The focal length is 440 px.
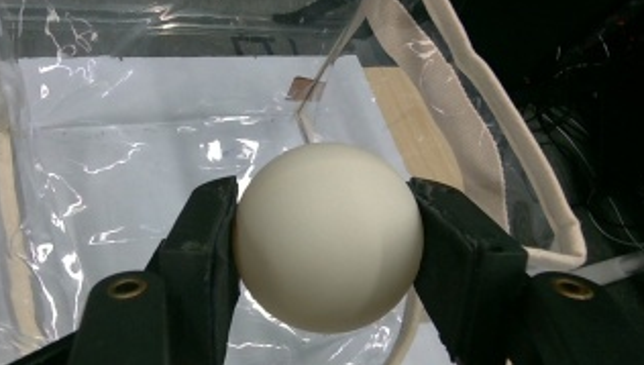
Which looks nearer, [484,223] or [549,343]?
[549,343]

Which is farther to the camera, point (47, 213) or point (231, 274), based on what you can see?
point (47, 213)

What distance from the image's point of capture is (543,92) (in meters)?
1.669

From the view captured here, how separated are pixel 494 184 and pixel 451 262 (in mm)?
162

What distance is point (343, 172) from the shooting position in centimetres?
8.9

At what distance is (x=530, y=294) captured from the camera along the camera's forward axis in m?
0.072

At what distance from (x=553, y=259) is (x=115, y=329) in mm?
156

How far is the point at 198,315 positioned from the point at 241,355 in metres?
0.249

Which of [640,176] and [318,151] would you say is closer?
[318,151]

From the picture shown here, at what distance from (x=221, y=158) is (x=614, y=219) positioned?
1.623 m

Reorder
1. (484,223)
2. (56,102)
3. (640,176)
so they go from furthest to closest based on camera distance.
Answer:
(640,176) > (56,102) > (484,223)

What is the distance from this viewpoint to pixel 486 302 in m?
0.076

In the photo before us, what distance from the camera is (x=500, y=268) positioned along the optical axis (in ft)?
0.243

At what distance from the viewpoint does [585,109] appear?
1.823 meters

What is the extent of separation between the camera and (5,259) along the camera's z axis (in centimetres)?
26.4

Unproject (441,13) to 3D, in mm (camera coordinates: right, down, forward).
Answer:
(54, -77, 207)

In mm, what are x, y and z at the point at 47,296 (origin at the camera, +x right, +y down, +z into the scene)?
(-173, 72, 264)

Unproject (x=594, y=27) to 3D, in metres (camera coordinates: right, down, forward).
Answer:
(0.907, -0.520, 1.559)

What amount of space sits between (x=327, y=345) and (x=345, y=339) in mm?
16

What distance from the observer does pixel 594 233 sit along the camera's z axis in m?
1.515

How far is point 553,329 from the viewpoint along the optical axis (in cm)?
6.3

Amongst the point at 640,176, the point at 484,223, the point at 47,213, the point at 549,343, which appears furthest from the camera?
the point at 640,176

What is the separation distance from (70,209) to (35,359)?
27.0 centimetres
